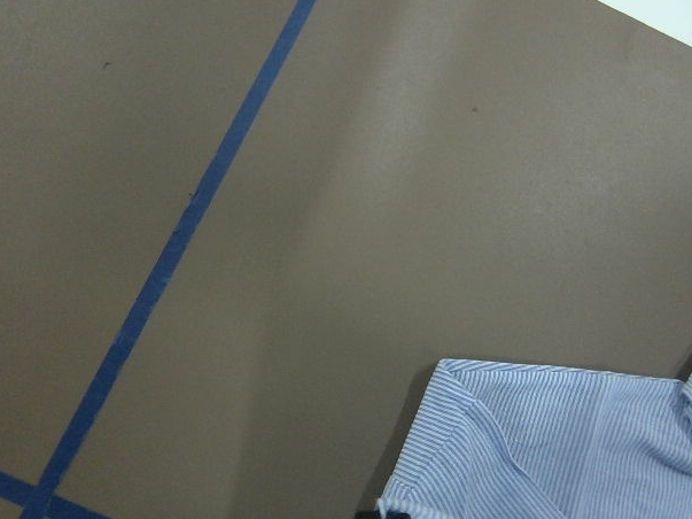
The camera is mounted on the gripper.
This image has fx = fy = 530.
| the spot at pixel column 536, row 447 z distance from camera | 11.2 in |
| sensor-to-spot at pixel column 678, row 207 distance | 13.0 in |
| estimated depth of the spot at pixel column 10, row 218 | 10.6 in |
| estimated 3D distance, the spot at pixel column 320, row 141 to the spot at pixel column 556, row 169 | 5.6 in |
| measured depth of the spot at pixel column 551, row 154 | 12.8 in |
